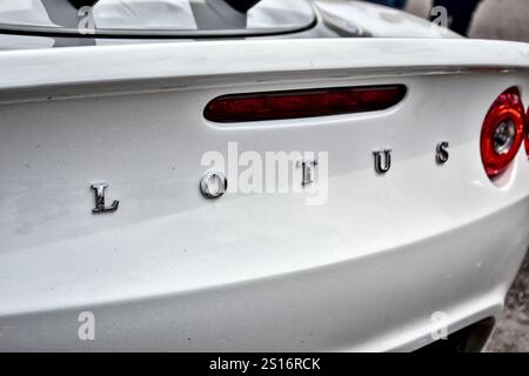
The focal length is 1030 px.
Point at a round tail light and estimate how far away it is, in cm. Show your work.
Position in the image: (503, 132)
Endpoints: (491, 178), (514, 88)
Span in pixels = sqrt((514 - 491)^2 + (178 - 88)^2) = 93 px
Physical span: about 15.6 cm
Distance from the camera = focal length * physical span / span in pixels = 1030 * 15.6 / 93 = 172.8 cm
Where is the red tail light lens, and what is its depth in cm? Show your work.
Position in the image: (302, 103)
Endpoints: (203, 113), (403, 94)
Span in pixels = sqrt((403 - 203)^2 + (113 - 94)^2) = 201 px
Physical span: about 28.8 cm
Distance from the camera = focal length * physical span / span in pixels = 1030 * 28.8 / 201 = 147.6 cm
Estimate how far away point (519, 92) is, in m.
1.731
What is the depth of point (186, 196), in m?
1.420
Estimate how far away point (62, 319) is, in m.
1.361
